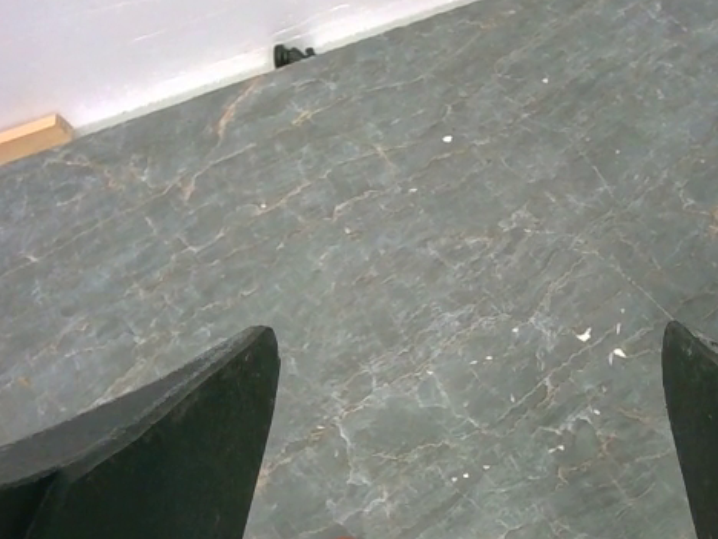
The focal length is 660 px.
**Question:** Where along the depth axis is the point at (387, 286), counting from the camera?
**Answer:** 0.484 m

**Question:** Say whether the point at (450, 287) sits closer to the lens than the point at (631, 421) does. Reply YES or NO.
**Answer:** NO

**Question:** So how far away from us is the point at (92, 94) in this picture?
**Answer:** 0.666 m

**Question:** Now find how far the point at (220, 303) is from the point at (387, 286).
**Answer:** 0.128 m

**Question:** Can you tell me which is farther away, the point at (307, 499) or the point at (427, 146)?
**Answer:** The point at (427, 146)

